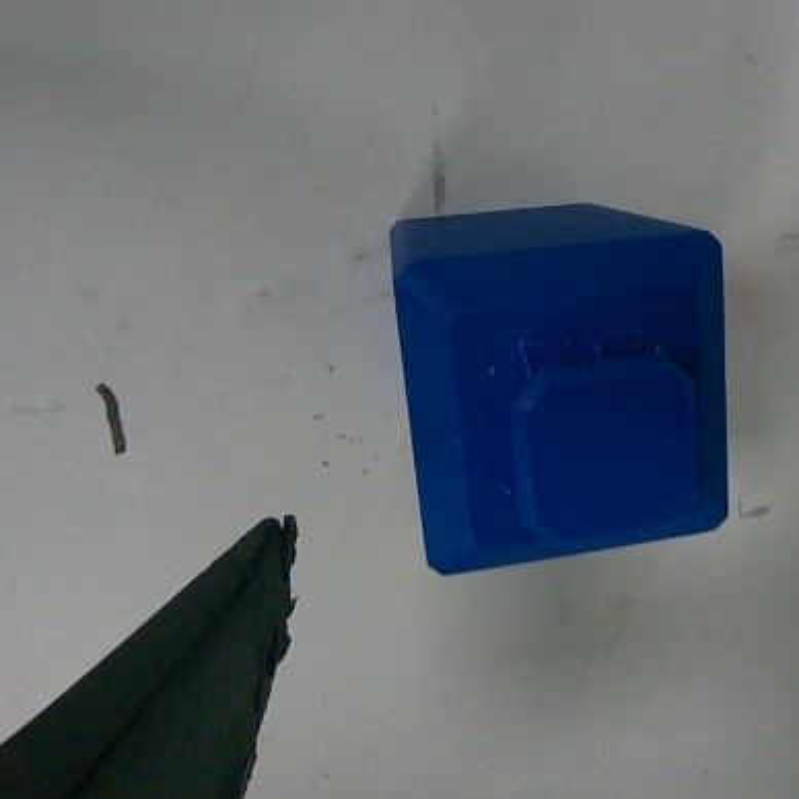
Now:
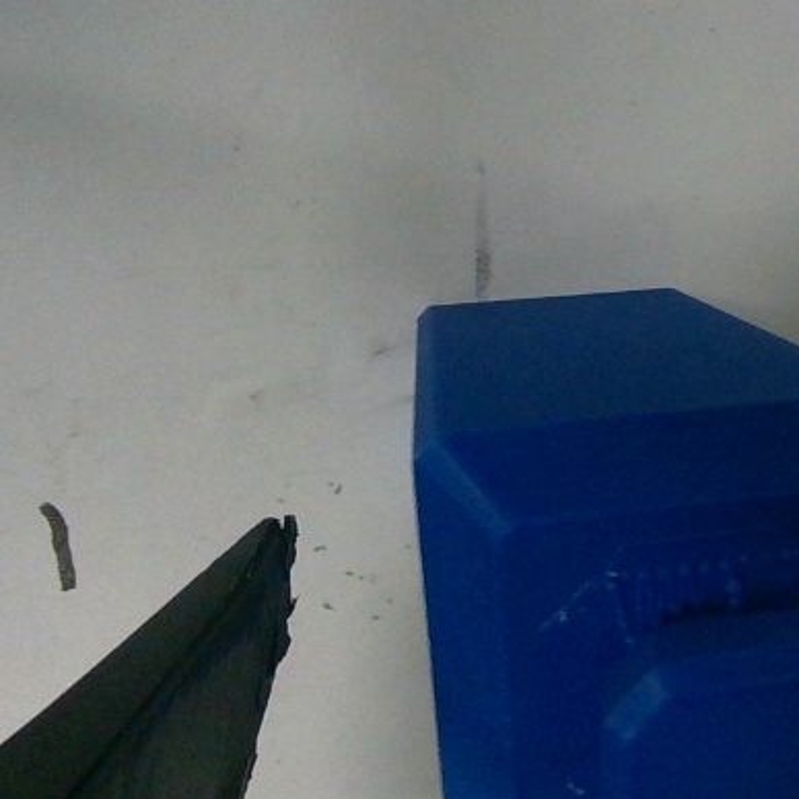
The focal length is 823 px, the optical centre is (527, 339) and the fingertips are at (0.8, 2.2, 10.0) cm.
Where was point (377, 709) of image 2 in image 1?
[368, 547]
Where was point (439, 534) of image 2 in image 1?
[410, 327]
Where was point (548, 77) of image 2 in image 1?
[485, 38]
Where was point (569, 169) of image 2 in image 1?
[504, 111]
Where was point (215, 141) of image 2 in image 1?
[225, 93]
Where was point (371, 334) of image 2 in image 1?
[353, 244]
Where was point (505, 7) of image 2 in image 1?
out of view
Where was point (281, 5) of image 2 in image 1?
out of view
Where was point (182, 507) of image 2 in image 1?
[208, 385]
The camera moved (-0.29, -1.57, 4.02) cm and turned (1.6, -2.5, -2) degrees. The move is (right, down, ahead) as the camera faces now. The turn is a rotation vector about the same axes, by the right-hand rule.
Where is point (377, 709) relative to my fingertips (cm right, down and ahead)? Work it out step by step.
In image 1: (368, 547)
Lens distortion: small
With the camera's turn undone = (368, 547) rotated by (-1.6, 2.5, 2) degrees = (396, 565)
Parallax in y = 565 - 709 = -144 px
Pixels from centre = 565 - 339 = 226 px
Depth = (focal length * move down - pixels from centre * move ahead) / parallax = (823 * (-1.57) - 226 * 4.02) / (-144) = (-1292.11 - 908.52) / (-144) = -2200.63 / (-144) = 15.3 cm
Right of the camera = (x - centre x) * depth / focal length = (377 - 527) * 15.3 / 823 = -2.8 cm
Down from the camera = (y - centre y) * depth / focal length = (709 - 339) * 15.3 / 823 = 6.9 cm
Offset = (right, down, depth) - fingertips = (-2.8, 6.9, 15.3) - (0.8, 2.2, 10.0) = (-3.6, 4.7, 5.3) cm
Between the fingers? no
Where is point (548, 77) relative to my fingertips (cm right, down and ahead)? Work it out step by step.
In image 1: (485, 38)
Lens distortion: small, but the point shifts too little to triangulate reliably
Depth by eye ≈ 13.5 cm
Right of the camera = (x - centre x) * depth / focal length = (548 - 527) * 13.5 / 823 = 0.3 cm
Down from the camera = (y - centre y) * depth / focal length = (77 - 339) * 13.5 / 823 = -4.3 cm
Offset = (right, down, depth) - fingertips = (0.3, -4.3, 13.5) - (0.8, 2.2, 10.0) = (-0.5, -6.5, 3.5) cm
Between the fingers? no
